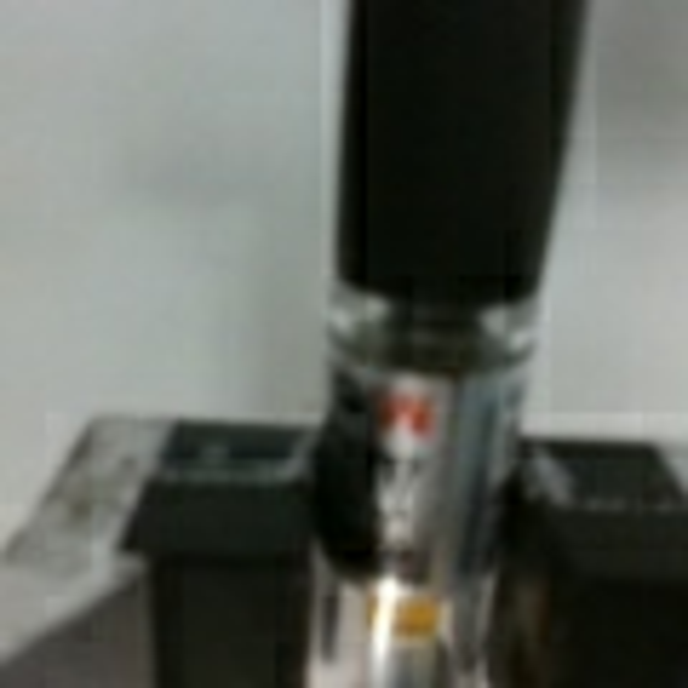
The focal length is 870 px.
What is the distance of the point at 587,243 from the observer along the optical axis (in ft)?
0.311

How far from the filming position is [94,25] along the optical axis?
8.7 centimetres

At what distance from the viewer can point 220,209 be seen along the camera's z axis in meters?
0.096

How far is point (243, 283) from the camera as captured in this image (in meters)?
0.101

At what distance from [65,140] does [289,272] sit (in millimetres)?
27

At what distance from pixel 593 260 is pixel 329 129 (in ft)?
0.105

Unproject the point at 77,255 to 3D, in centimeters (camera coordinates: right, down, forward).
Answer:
(-3.4, -1.3, 10.0)

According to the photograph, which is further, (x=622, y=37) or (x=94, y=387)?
(x=94, y=387)

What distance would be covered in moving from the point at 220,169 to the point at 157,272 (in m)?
0.015

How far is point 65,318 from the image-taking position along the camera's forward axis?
0.105 metres

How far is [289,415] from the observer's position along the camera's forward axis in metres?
0.111

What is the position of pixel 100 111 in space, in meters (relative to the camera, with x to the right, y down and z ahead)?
(-0.028, -0.027, 0.091)

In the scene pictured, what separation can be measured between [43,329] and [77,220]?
0.63 inches

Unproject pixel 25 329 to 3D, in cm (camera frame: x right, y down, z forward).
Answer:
(-4.2, -0.5, 10.6)

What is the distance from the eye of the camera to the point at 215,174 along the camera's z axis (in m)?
0.094

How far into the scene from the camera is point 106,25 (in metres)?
0.086

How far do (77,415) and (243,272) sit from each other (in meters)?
0.032

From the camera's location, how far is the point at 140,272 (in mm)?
101

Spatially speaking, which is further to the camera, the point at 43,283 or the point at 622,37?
the point at 43,283
